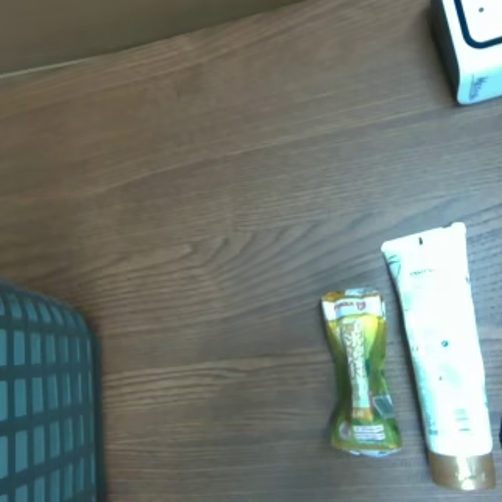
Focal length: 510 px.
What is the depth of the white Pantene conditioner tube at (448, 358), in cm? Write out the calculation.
Actual span ≈ 5.6 cm
Opposite edges: (413, 363), (481, 354)
Span in pixels = √((481 - 413)² + (363 - 354)²) = 69 px
Distance = focal length × actual span / span in pixels = 510 × 5.6 / 69 = 41.4 cm
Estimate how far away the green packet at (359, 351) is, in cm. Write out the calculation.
Actual span ≈ 13.1 cm
Opposite edges: (355, 290), (367, 454)
Span in pixels = √((367 - 355)² + (454 - 290)²) = 164 px
Distance = focal length × actual span / span in pixels = 510 × 13.1 / 164 = 40.7 cm
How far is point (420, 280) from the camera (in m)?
0.436
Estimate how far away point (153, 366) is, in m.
0.518
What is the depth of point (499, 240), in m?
0.460
